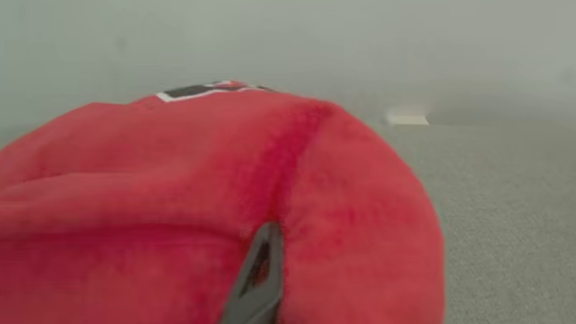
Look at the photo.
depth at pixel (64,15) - 15.3 inches
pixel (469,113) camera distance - 23.2 inches
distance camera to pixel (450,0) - 17.7 inches
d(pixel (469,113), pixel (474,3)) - 7.0 inches
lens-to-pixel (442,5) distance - 17.8 inches
